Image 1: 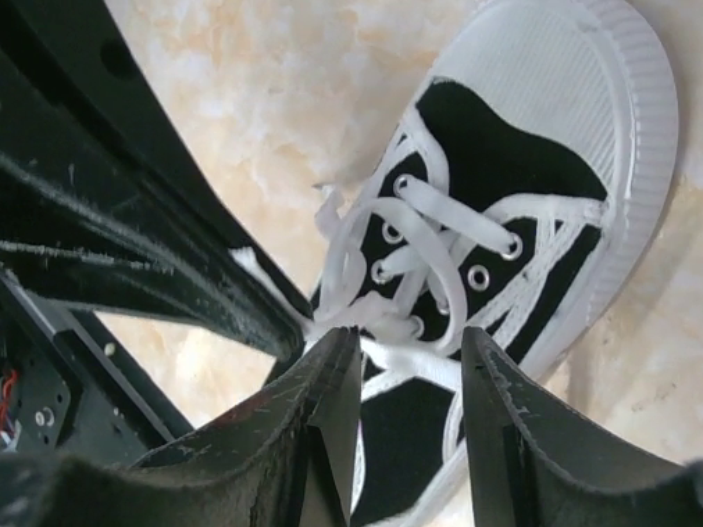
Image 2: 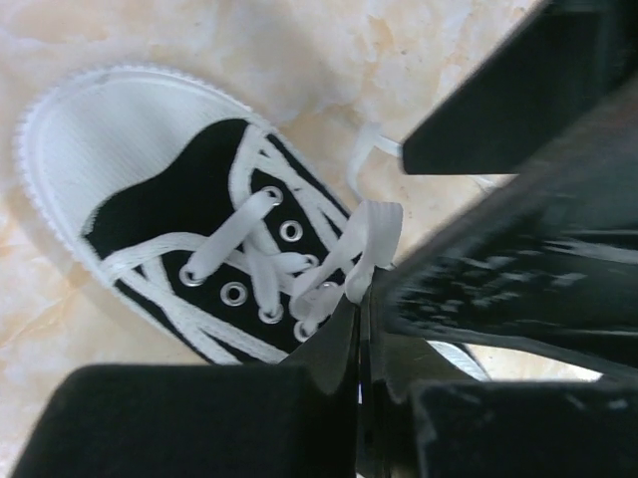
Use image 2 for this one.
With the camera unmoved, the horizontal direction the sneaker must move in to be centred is right.
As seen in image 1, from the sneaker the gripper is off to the left.
